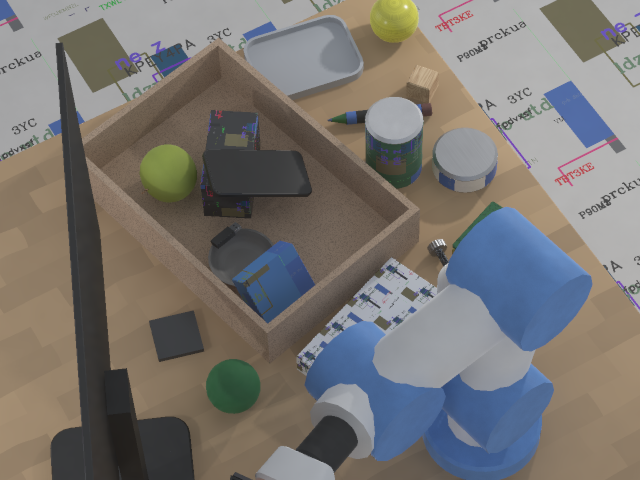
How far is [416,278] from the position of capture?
2711 mm

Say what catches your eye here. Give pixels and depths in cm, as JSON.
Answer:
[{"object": "box", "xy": [273, 281], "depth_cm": 268.5}, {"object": "USB stick", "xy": [225, 235], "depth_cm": 275.2}]

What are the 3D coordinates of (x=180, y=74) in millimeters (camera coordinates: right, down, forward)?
(-183, -217, 2844)

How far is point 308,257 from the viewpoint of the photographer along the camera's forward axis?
2769mm

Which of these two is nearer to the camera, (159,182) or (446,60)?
(159,182)

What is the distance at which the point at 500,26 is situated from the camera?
3.748 m

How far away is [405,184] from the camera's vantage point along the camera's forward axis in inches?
110.93

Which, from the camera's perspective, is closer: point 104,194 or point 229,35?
point 104,194

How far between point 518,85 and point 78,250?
5.317 ft

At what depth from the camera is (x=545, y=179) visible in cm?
357.2

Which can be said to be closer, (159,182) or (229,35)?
(159,182)

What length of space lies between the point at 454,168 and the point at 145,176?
39.8 cm

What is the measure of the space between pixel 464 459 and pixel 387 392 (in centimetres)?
20.7

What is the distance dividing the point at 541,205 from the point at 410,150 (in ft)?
0.629

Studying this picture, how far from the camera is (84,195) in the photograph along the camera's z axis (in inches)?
94.37

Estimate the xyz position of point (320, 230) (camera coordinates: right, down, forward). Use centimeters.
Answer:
(0.1, -1.2, 279.0)

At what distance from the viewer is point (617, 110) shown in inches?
143.51

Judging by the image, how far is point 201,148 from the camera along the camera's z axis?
2.865 m
